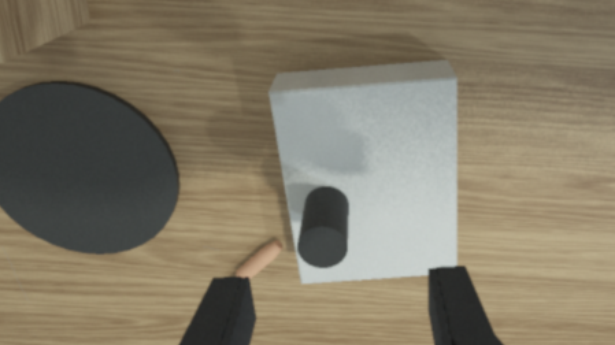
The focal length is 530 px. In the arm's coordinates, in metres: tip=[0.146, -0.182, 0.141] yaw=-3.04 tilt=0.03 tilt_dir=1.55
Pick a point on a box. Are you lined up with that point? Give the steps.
Box: at (374, 162)
Spot straight below the gripper: (346, 170)
Error right in the image ~ 0.011 m
Error up in the image ~ 0.003 m
Image right, in the arm's axes = (cos(yaw), sin(yaw)) = (cos(-3.04), sin(-3.04)) = (-0.995, -0.101)
Image up, in the arm's axes = (-sin(yaw), cos(yaw)) = (0.101, -0.995)
Move = error right * image right + error up * image up = 0.011 * (-0.995, -0.101) + 0.003 * (0.101, -0.995) = (-0.011, -0.004) m
Target = tip + move = (0.146, -0.182) + (-0.011, -0.004) = (0.135, -0.186) m
Distance to move = sqrt((-0.011)**2 + (-0.004)**2) = 0.012 m
Lined up (within 0.02 m)? 0.012 < 0.02, so yes
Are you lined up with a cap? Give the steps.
Cap: at (323, 227)
Spot straight below the gripper: (346, 170)
Error right in the image ~ -0.008 m
Error up in the image ~ -0.007 m
Image right, in the arm's axes = (cos(yaw), sin(yaw)) = (cos(-3.04), sin(-3.04)) = (-0.995, -0.101)
Image up, in the arm's axes = (-sin(yaw), cos(yaw)) = (0.101, -0.995)
Move = error right * image right + error up * image up = -0.008 * (-0.995, -0.101) + (-0.007) * (0.101, -0.995) = (0.007, 0.008) m
Target = tip + move = (0.146, -0.182) + (0.007, 0.008) = (0.153, -0.174) m
Distance to move = sqrt(0.007**2 + 0.008**2) = 0.011 m
Lined up (within 0.02 m)? 0.011 < 0.02, so yes
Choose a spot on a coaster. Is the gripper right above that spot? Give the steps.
Coaster: at (78, 167)
Spot straight below the gripper: (346, 170)
Error right in the image ~ -0.120 m
Error up in the image ~ -0.003 m
Image right, in the arm's axes = (cos(yaw), sin(yaw)) = (cos(-3.04), sin(-3.04)) = (-0.995, -0.101)
Image up, in the arm's axes = (-sin(yaw), cos(yaw)) = (0.101, -0.995)
Move = error right * image right + error up * image up = -0.120 * (-0.995, -0.101) + (-0.003) * (0.101, -0.995) = (0.119, 0.015) m
Target = tip + move = (0.146, -0.182) + (0.119, 0.015) = (0.265, -0.167) m
Distance to move = sqrt(0.119**2 + 0.015**2) = 0.120 m
Lined up (within 0.02 m)? 0.120 >= 0.02, so no
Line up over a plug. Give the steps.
Plug: at (260, 259)
Spot straight below the gripper: (346, 170)
Error right in the image ~ -0.045 m
Error up in the image ~ -0.055 m
Image right, in the arm's axes = (cos(yaw), sin(yaw)) = (cos(-3.04), sin(-3.04)) = (-0.995, -0.101)
Image up, in the arm's axes = (-sin(yaw), cos(yaw)) = (0.101, -0.995)
Move = error right * image right + error up * image up = -0.045 * (-0.995, -0.101) + (-0.055) * (0.101, -0.995) = (0.039, 0.059) m
Target = tip + move = (0.146, -0.182) + (0.039, 0.059) = (0.185, -0.123) m
Distance to move = sqrt(0.039**2 + 0.059**2) = 0.071 m
Lined up before moving (within 0.02 m)? 0.071 >= 0.02, so no
